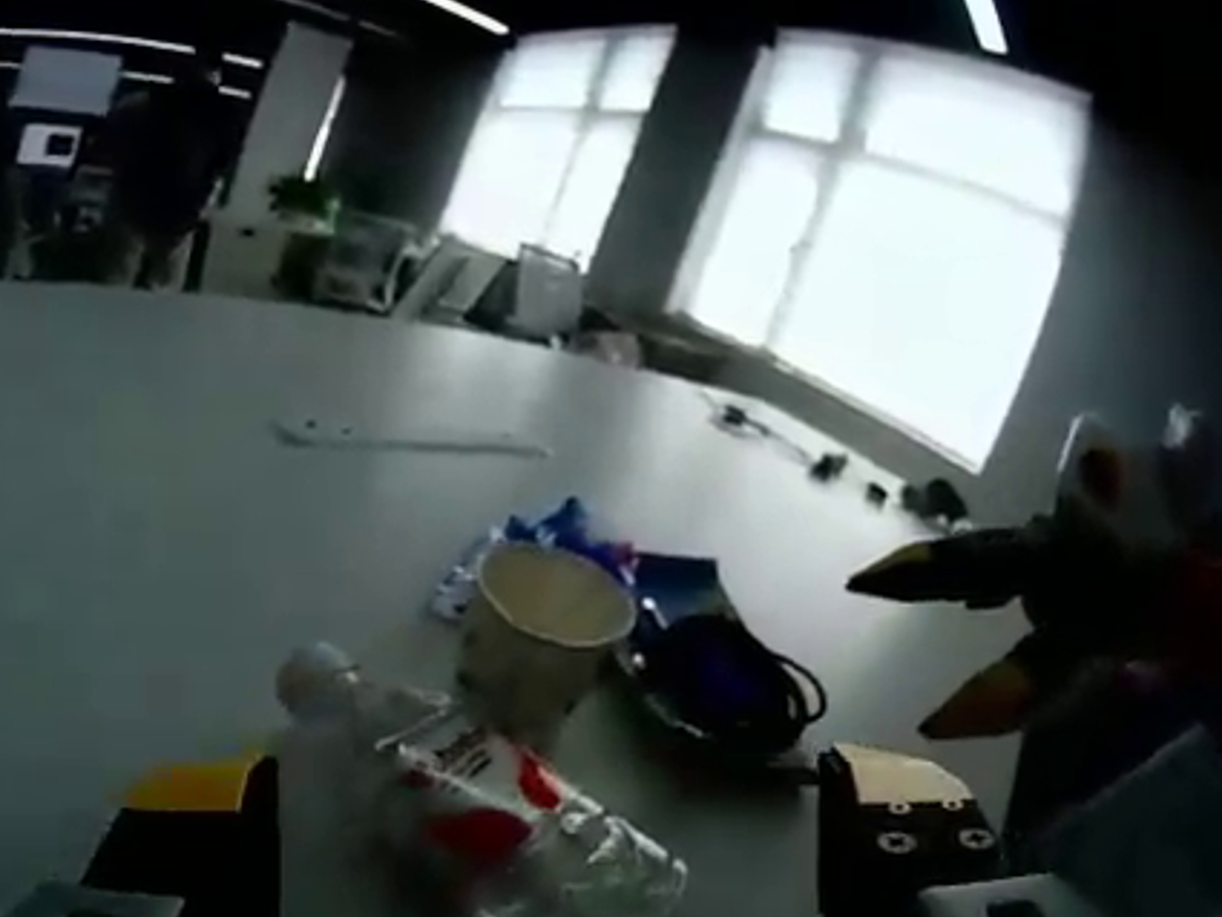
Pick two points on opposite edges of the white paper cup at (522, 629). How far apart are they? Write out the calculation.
True size ≈ 5.5 cm
Edge pixels: (476, 596), (593, 679)
Size in pixels = √((593 - 476)² + (679 - 596)²) = 143 px
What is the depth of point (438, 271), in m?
1.788
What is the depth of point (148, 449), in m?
0.379
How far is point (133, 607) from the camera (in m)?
0.246
